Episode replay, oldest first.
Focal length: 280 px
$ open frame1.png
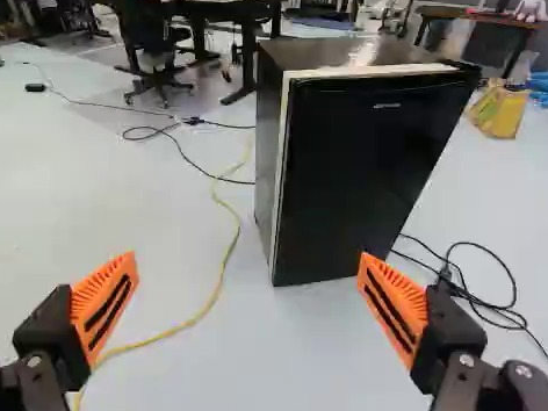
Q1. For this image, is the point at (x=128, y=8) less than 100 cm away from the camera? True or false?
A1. false

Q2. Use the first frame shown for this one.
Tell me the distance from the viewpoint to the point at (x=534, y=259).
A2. approx. 137 cm

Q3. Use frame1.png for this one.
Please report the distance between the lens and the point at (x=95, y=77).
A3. approx. 292 cm

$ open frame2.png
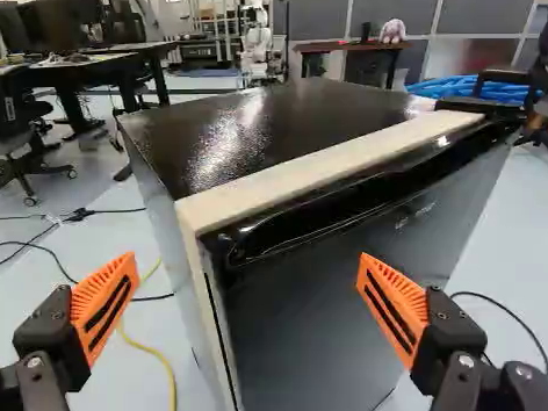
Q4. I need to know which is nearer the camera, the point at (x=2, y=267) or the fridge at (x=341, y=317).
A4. the fridge at (x=341, y=317)

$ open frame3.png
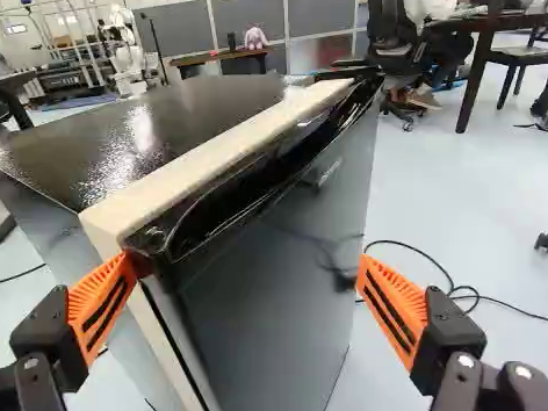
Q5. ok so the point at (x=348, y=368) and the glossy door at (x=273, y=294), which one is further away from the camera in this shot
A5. the point at (x=348, y=368)

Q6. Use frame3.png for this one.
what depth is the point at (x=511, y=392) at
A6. approx. 10 cm

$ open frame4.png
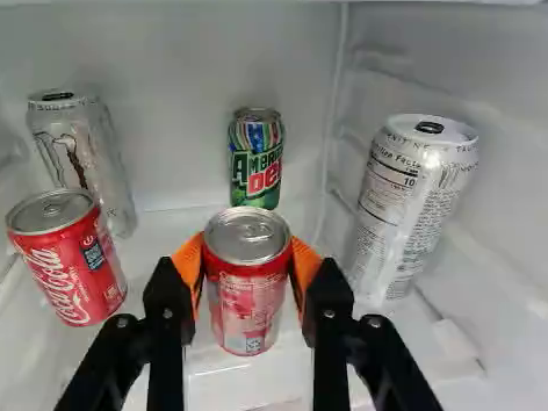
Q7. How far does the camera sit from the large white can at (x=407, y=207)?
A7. approx. 20 cm

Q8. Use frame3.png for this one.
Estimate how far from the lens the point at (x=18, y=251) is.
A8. approx. 140 cm

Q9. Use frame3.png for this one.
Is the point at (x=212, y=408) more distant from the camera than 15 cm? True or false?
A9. true

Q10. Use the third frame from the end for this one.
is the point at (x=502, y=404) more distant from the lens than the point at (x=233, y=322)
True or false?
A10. false

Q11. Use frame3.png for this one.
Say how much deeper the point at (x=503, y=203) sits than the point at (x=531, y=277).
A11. approx. 38 cm

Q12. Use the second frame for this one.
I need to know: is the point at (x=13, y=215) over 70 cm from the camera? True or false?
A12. true

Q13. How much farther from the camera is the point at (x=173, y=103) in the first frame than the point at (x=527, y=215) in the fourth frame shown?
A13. 227 cm

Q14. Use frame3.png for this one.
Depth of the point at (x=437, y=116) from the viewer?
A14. approx. 259 cm

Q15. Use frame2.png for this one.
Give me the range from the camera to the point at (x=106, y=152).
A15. approx. 236 cm

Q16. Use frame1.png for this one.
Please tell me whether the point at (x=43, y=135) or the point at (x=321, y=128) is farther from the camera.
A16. the point at (x=43, y=135)

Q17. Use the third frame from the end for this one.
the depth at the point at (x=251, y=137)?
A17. approx. 35 cm

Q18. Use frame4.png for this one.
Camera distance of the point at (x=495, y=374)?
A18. approx. 21 cm

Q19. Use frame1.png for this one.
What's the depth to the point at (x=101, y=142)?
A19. approx. 191 cm

